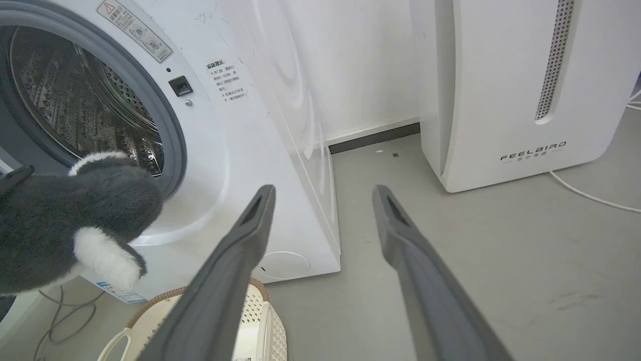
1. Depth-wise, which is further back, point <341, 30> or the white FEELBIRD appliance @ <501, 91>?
point <341, 30>
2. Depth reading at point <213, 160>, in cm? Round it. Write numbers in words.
thirty-eight centimetres
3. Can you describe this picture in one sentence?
A gripper's two grey fingers reach over a grey floor, with an open front-loading washing machine, a grey and white plush item and a basket on the left, and a white appliance on the right.
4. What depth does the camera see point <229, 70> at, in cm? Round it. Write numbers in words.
twenty-eight centimetres
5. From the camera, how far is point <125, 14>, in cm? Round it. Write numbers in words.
twenty-six centimetres
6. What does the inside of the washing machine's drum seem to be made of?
Shiny metal with small holes
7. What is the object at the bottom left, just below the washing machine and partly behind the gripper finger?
It is a cream-coloured basket with a handle.
